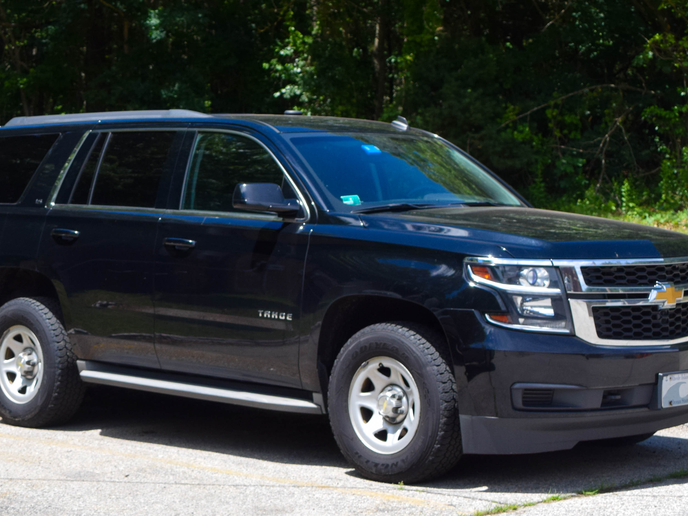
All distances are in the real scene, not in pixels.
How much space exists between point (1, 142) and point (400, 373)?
3.93 m

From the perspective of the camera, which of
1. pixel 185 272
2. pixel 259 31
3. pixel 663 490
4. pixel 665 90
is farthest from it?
pixel 259 31

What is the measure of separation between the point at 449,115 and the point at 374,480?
19766 mm

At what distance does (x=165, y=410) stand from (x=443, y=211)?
10.2 ft

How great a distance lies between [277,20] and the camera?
29791 mm

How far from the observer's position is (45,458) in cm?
603

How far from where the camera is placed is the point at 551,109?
2419 cm

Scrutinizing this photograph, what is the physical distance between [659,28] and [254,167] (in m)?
20.4

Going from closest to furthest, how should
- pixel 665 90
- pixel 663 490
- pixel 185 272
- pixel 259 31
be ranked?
pixel 663 490 < pixel 185 272 < pixel 665 90 < pixel 259 31

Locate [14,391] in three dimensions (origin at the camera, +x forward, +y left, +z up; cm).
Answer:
(702, 227, -92)

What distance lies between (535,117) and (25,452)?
2039cm

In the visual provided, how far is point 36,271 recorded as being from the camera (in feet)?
22.9

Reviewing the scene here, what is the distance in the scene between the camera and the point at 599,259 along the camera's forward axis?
5031 mm

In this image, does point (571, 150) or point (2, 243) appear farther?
point (571, 150)

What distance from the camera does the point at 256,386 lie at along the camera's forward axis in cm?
599

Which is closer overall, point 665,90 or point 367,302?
point 367,302

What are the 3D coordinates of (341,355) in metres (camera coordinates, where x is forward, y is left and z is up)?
(5.43, 0.02, -0.52)

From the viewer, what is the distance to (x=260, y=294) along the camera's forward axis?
18.9 ft

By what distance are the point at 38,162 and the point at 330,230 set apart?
2.73 metres

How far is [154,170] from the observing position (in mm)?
6552

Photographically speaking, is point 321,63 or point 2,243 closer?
point 2,243

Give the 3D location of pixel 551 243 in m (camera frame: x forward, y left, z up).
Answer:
(4.99, -1.01, 0.07)

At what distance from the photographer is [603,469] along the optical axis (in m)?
5.72
